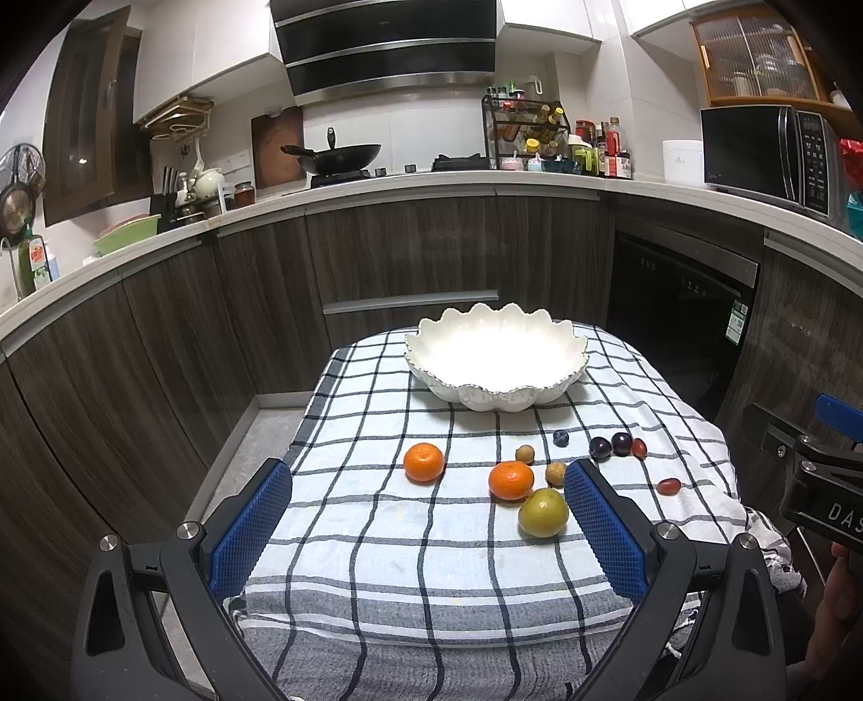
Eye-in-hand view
(1) Determine the physical width of the smaller orange at (424, 458).
[A] 8.3 centimeters [B] 2.4 centimeters [C] 4.5 centimeters
Solution: [C] 4.5 centimeters
(2) Farther one, the spice rack at (507, 120) or the smaller orange at (424, 458)?
[A] the smaller orange [B] the spice rack
Solution: [B] the spice rack
(3) How far does the camera sit from the checked cloth?
[A] 2.4 centimeters [B] 11.4 centimeters [C] 24.7 centimeters [D] 5.2 centimeters
Solution: [C] 24.7 centimeters
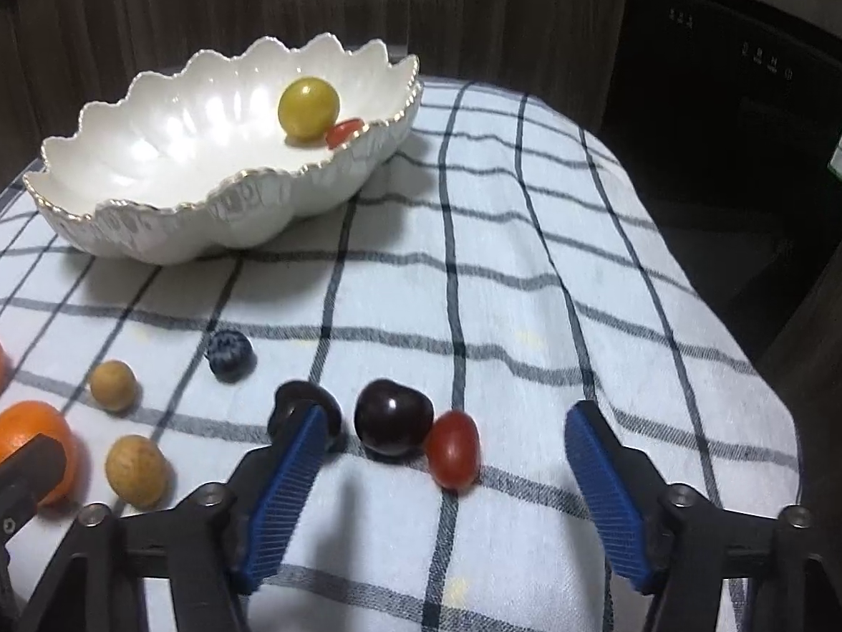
(4) Farther one, the white scalloped bowl or the small red fruit at (452, 441)?
[A] the white scalloped bowl [B] the small red fruit
Solution: [A] the white scalloped bowl
(5) How far does the camera sit from the black dishwasher?
[A] 177.8 centimeters [B] 40.2 centimeters [C] 374.1 centimeters [D] 84.5 centimeters
Solution: [B] 40.2 centimeters
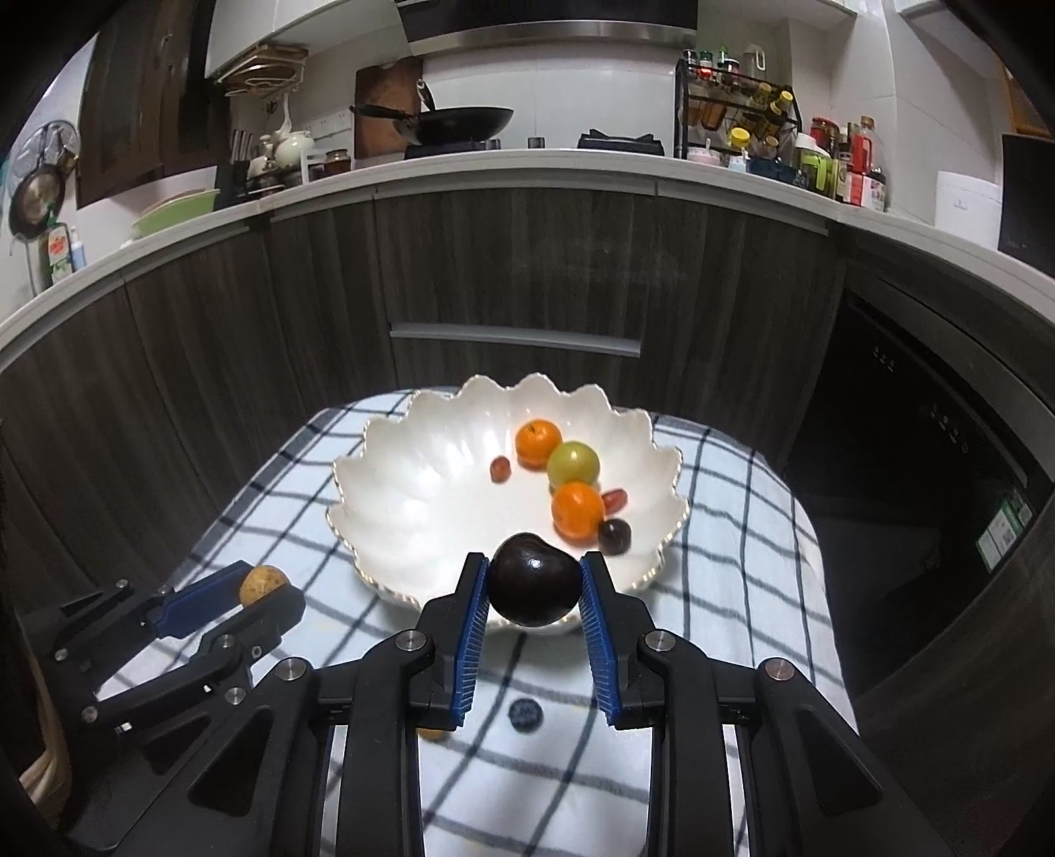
(6) Farther one, the white scalloped bowl or the dark cherry at (533, 581)?
[A] the white scalloped bowl [B] the dark cherry
Solution: [A] the white scalloped bowl
